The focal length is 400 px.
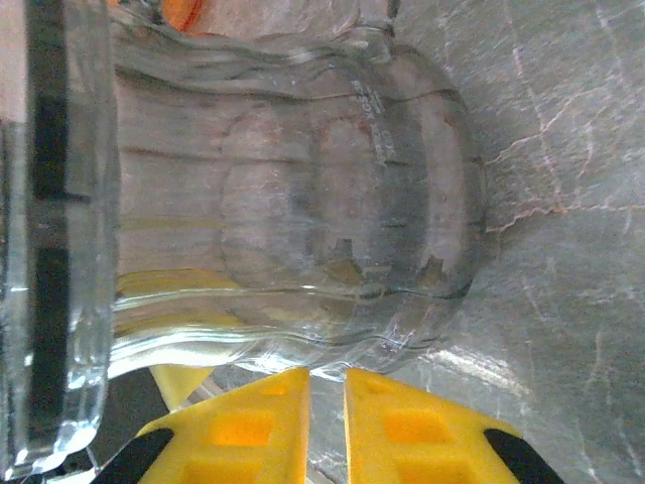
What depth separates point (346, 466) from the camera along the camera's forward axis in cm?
15.1

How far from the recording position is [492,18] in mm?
108

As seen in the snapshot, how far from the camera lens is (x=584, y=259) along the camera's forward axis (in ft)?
0.305

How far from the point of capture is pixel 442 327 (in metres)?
0.117

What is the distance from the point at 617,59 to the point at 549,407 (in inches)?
3.31

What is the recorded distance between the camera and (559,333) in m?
0.097

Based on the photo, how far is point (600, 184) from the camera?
0.090m

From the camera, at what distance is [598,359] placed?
0.299 feet

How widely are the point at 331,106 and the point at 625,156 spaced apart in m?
0.067

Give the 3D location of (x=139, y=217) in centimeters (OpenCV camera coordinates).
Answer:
(-3.4, -0.4, 7.2)

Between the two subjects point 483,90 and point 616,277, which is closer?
point 616,277

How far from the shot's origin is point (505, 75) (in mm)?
105

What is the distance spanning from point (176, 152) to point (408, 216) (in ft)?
0.188

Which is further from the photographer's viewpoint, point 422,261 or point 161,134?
point 422,261

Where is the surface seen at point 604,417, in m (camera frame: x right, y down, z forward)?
(0.064, 0.042, 0.091)

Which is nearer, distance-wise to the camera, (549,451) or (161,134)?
(161,134)

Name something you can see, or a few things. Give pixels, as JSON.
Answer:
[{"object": "glass wall", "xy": [302, 202]}]

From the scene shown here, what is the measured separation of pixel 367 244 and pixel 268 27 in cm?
13.8
